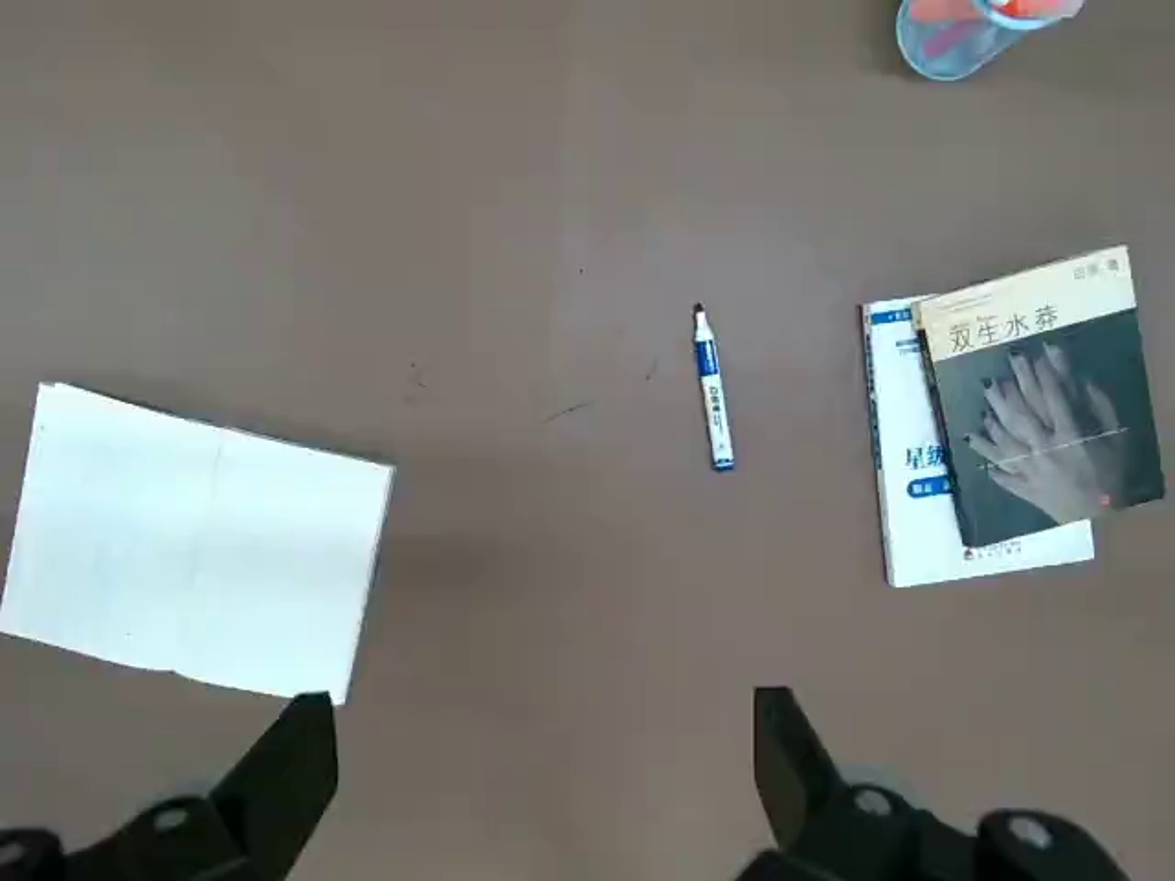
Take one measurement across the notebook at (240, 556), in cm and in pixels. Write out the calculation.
Real span ~ 29.1 cm
Opposite edges: (18, 508), (370, 585)
Apparent span = sqrt((370 - 18)**2 + (585 - 508)**2) = 360 px
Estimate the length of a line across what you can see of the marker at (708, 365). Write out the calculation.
Real span ~ 13.6 cm
Opposite edges: (699, 305), (725, 470)
Apparent span = sqrt((725 - 699)**2 + (470 - 305)**2) = 167 px
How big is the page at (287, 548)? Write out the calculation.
Real span ~ 20.6 cm
Opposite edges: (257, 691), (308, 450)
Apparent span = sqrt((308 - 257)**2 + (691 - 450)**2) = 246 px
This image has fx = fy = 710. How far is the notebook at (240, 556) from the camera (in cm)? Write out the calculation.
Distance from the camera = focal length * real span / apparent span = 710 * 29.1 / 360 = 57.4 cm
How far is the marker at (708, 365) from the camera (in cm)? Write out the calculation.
Distance from the camera = focal length * real span / apparent span = 710 * 13.6 / 167 = 57.8 cm
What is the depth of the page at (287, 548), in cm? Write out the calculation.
Distance from the camera = focal length * real span / apparent span = 710 * 20.6 / 246 = 59.5 cm
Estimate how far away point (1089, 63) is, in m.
0.569
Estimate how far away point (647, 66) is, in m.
0.560
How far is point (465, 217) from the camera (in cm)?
56.8
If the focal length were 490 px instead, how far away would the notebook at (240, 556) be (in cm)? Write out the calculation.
Distance from the camera = focal length * real span / apparent span = 490 * 29.1 / 360 = 39.6 cm
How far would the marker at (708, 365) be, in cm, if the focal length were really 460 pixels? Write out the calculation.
Distance from the camera = focal length * real span / apparent span = 460 * 13.6 / 167 = 37.5 cm
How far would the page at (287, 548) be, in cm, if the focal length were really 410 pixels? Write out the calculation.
Distance from the camera = focal length * real span / apparent span = 410 * 20.6 / 246 = 34.3 cm
